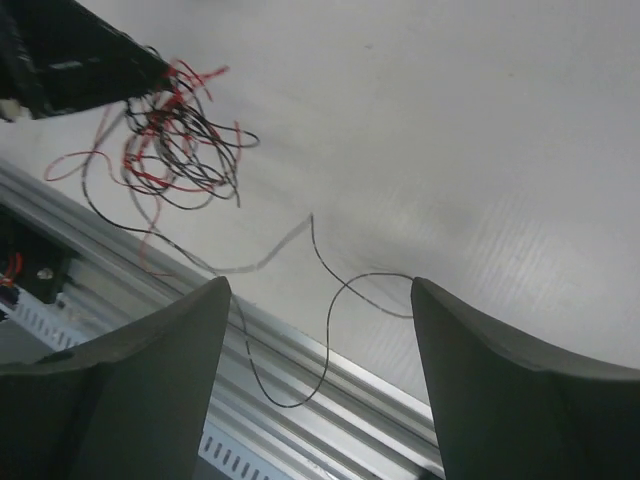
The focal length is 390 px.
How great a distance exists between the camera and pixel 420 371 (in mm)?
331

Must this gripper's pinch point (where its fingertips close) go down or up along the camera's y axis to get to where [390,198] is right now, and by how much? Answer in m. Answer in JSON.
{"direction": "up", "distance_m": 0.054}

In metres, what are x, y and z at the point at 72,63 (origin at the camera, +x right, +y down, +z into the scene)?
(-0.139, -0.098, 0.213)

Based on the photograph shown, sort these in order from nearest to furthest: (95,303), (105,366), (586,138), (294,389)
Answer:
(105,366) → (586,138) → (294,389) → (95,303)

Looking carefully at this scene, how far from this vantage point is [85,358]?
7.1 cm

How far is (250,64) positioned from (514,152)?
0.806 ft

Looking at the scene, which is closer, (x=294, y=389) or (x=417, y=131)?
(x=417, y=131)

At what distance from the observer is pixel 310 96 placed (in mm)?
349

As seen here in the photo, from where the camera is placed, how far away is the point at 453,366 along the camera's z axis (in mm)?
105

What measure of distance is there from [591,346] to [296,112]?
0.31 meters

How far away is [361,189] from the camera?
13.36 inches

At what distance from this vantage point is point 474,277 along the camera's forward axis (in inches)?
12.48

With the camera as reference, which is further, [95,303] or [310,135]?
[95,303]

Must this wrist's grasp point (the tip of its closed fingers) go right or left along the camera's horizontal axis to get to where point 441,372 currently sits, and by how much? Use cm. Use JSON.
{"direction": "right", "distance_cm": 3.6}

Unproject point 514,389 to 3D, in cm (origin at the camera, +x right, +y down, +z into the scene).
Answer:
(3.5, 2.7, 7.1)

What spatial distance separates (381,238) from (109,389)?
284 mm

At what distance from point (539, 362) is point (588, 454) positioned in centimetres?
1.8

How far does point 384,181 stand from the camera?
1.095ft

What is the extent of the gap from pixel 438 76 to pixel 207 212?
0.24m

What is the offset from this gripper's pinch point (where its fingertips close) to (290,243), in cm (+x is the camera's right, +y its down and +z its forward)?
(-3.0, -1.6, 20.8)

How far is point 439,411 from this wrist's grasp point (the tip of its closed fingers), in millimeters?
59

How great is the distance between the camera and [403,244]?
0.33m

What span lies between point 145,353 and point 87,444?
0.066 ft

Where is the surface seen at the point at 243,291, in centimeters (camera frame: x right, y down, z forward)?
(-7.7, 4.8, 37.2)

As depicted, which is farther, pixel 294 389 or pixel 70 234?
pixel 70 234

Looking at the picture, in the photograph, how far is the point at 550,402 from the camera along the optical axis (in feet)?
0.20

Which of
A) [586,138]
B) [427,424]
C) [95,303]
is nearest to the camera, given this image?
[586,138]
